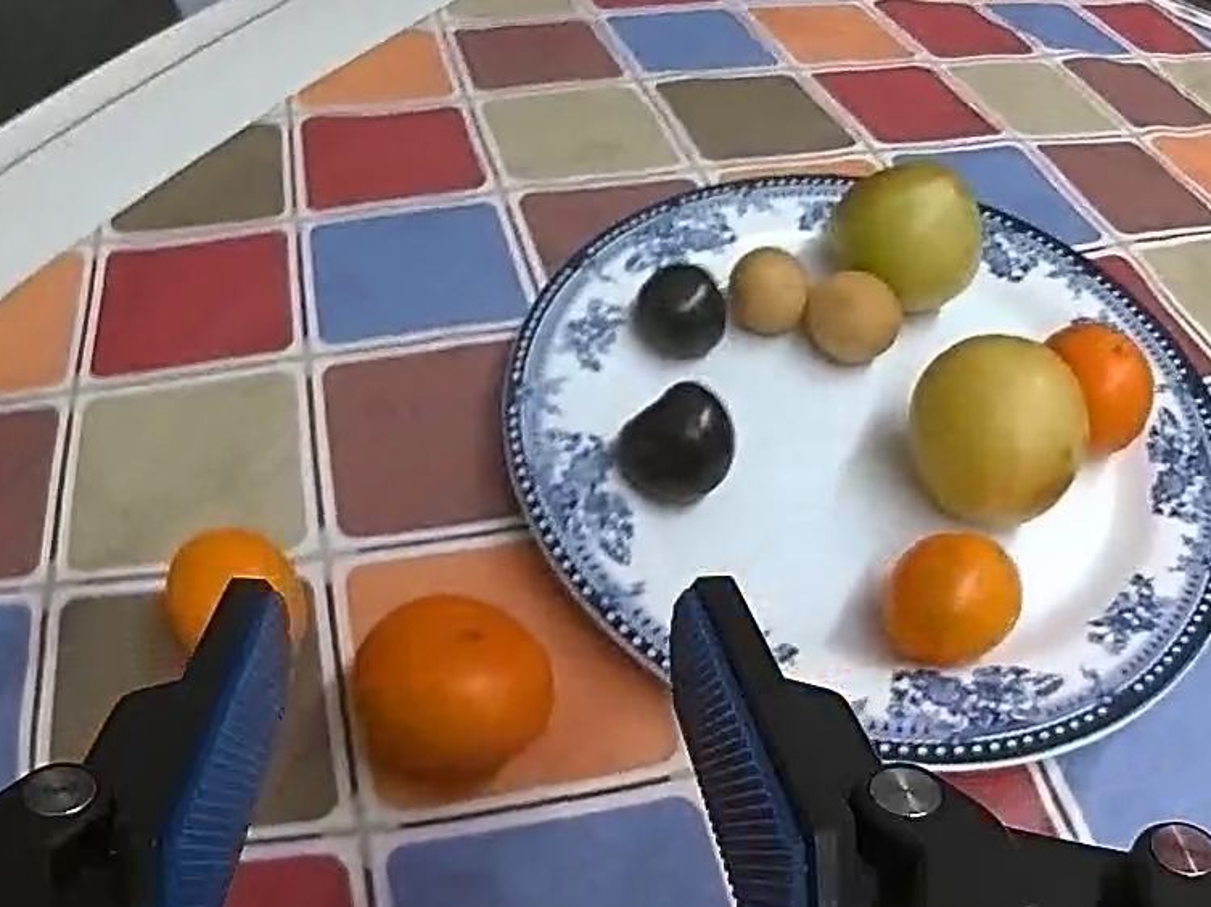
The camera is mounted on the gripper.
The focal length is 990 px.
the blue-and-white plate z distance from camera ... 220 mm
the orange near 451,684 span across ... 42 mm
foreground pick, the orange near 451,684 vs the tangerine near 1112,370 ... the orange
